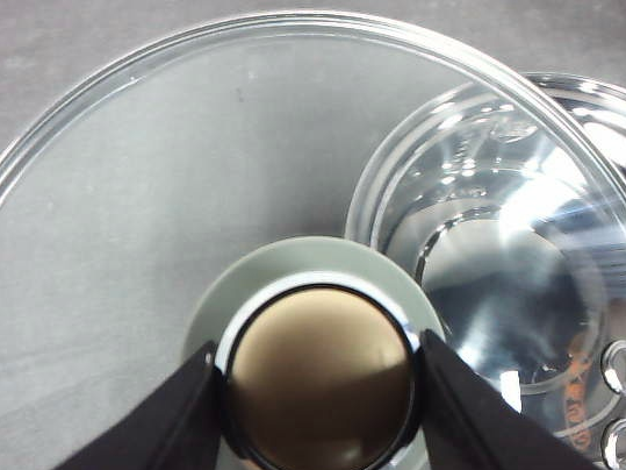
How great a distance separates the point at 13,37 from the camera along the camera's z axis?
535mm

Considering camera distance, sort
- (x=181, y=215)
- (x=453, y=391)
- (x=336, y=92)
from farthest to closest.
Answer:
(x=336, y=92) > (x=181, y=215) > (x=453, y=391)

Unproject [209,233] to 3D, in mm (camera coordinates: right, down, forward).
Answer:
(-88, -2, 454)

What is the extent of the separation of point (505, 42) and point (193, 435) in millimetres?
507

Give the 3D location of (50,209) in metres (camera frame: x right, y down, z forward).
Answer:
(-0.229, -0.022, 0.469)

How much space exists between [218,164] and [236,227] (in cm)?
6.3

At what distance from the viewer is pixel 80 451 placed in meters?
0.080

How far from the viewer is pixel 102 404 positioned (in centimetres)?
41.2

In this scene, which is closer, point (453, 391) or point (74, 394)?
point (453, 391)

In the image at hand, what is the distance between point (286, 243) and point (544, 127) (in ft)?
0.351

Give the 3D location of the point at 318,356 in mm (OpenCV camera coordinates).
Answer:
(1, 25, 107)

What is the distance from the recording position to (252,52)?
0.514m

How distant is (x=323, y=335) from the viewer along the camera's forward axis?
0.108 m

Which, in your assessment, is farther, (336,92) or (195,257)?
(336,92)

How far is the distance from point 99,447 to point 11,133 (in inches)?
19.75

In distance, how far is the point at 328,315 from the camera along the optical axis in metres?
0.109

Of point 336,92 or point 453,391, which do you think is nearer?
point 453,391

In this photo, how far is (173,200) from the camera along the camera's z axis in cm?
46.6

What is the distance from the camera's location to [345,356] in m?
0.108

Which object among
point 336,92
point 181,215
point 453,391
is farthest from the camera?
point 336,92

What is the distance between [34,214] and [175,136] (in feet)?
0.454

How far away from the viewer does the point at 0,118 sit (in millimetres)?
504

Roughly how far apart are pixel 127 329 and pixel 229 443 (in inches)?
13.85
